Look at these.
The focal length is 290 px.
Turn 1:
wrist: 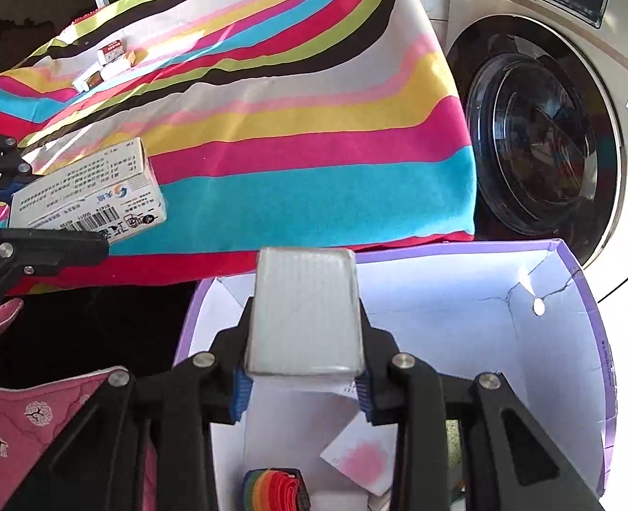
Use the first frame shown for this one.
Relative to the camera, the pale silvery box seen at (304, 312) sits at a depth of 10 centimeters.
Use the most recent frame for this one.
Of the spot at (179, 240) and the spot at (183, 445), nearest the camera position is the spot at (183, 445).
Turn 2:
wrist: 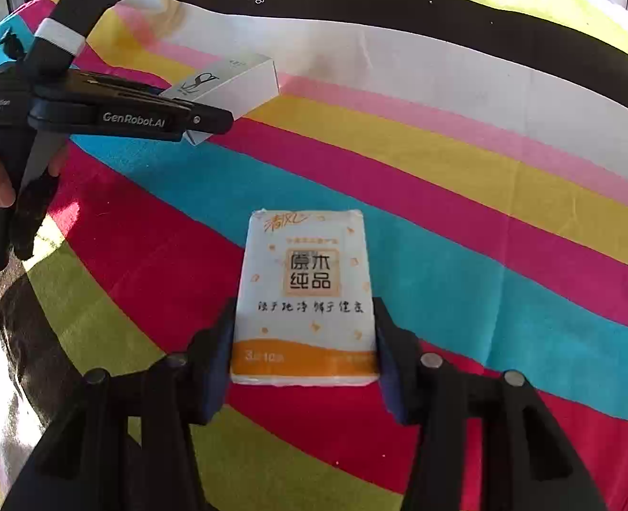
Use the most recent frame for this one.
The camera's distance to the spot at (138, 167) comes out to 17 centimeters.
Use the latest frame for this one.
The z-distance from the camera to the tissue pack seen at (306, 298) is 11 centimeters.
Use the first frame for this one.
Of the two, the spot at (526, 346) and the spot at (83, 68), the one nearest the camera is the spot at (526, 346).
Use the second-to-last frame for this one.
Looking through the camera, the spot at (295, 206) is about 20 centimeters away.
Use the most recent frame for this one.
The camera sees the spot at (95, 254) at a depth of 13 centimeters.
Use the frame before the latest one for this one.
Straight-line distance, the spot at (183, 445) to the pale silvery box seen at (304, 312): 6 centimeters.
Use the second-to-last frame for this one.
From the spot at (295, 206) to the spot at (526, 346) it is 30 centimeters.
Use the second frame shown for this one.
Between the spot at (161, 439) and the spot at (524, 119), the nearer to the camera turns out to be the spot at (161, 439).
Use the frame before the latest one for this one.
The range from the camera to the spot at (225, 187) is 21 centimeters.
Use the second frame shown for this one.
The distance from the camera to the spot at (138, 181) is 16 centimeters.
